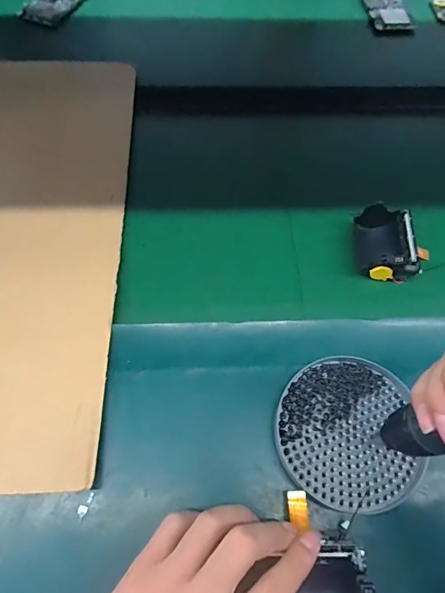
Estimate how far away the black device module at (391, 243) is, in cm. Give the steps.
Endpoints: (380, 203), (380, 281)
True span ≈ 7.7 cm
Span in pixels = 281 − 203 = 78 px
Focal length ≈ 410 px
Depth = focal length × true span ÷ span in pixels = 410 × 7.7 ÷ 78 = 40.5 cm
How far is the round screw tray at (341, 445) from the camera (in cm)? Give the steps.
Endpoints: (350, 356), (350, 514)
True span ≈ 12.4 cm
Span in pixels = 514 − 356 = 158 px
Depth = focal length × true span ÷ span in pixels = 410 × 12.4 ÷ 158 = 32.2 cm
